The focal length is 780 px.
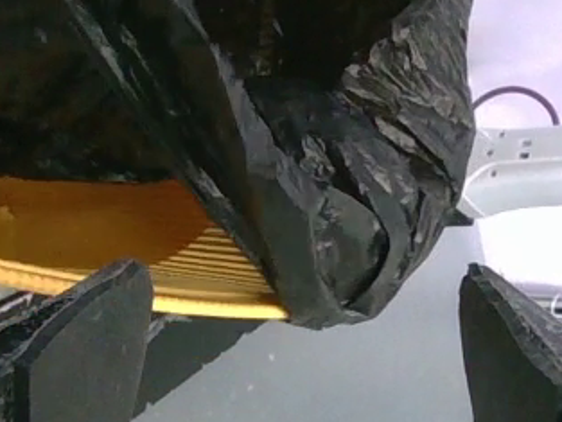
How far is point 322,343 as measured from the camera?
71.4cm

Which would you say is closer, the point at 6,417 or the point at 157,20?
the point at 6,417

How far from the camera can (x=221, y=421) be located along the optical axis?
2.038ft

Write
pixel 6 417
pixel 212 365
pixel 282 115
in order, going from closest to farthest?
pixel 6 417
pixel 282 115
pixel 212 365

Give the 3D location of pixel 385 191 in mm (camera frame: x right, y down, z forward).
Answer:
(34, -6, 246)

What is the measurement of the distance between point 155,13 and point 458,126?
14.7 cm

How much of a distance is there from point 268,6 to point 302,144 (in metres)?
0.124

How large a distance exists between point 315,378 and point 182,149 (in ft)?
1.753

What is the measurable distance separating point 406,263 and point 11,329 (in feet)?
0.543

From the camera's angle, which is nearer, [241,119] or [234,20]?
[241,119]

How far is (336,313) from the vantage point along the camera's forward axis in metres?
0.241

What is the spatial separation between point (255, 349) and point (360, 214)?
1.418ft

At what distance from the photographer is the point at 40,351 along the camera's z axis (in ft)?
0.326

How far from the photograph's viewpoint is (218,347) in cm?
61.8

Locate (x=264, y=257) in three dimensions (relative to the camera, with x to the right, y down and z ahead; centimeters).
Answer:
(-0.4, 1.3, 22.1)

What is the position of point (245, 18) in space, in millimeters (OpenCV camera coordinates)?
(-15, -86, 346)

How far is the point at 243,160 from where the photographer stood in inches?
7.79

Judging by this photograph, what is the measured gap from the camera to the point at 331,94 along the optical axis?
265 mm

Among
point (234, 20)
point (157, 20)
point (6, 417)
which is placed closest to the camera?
point (6, 417)

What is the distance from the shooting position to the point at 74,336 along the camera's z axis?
0.109 metres

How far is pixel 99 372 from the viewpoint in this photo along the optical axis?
0.120 m
